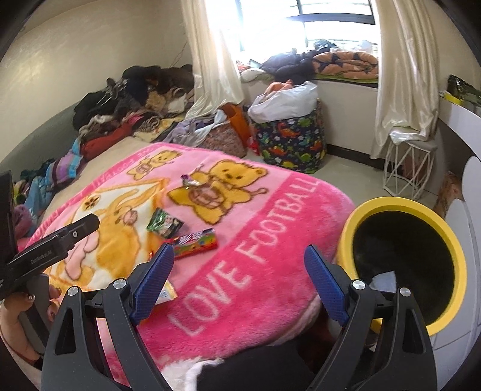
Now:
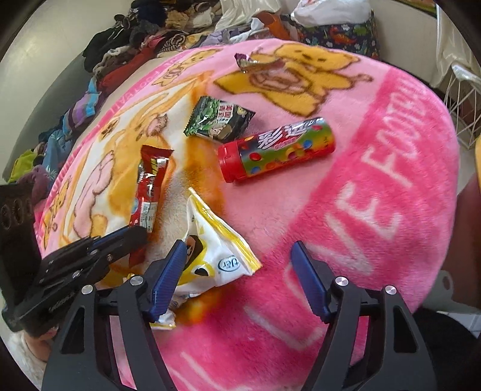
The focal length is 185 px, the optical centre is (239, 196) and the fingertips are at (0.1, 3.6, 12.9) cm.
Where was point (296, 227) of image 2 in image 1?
[192, 279]
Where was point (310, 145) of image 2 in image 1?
[203, 243]
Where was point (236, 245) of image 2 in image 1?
[167, 286]
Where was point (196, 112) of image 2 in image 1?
[154, 216]
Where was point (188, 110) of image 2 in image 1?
[150, 212]
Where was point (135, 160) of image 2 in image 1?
[116, 237]
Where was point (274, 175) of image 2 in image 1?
[186, 257]
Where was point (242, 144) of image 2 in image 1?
[172, 241]
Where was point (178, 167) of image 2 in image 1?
[142, 247]
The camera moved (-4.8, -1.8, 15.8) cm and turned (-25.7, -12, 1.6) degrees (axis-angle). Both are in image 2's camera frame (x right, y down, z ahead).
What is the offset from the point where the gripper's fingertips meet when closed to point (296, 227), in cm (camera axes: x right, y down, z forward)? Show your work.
Same point in image 1: (192, 279)
Lens distortion: too large to triangulate
Estimated depth ≈ 11.8 cm
Right of the camera ≈ 3.8 cm
Down from the camera ≈ 2.0 cm
Offset = (right, down, depth) − fingertips = (3.8, 2.0, 11.8) − (0.1, 3.6, 12.9) = (3.7, -1.6, -1.1) cm
Between the fingers? no
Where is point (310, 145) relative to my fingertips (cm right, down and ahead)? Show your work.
Same point in image 1: (203, 243)
Lens distortion: too large to triangulate
Estimated depth ≈ 12.6 cm
Right of the camera ≈ 5.3 cm
Down from the camera ≈ -3.8 cm
Offset = (right, down, depth) − fingertips = (5.3, -3.8, 12.6) − (0.1, 3.6, 12.9) = (5.2, -7.4, -0.3) cm
Between the fingers? no
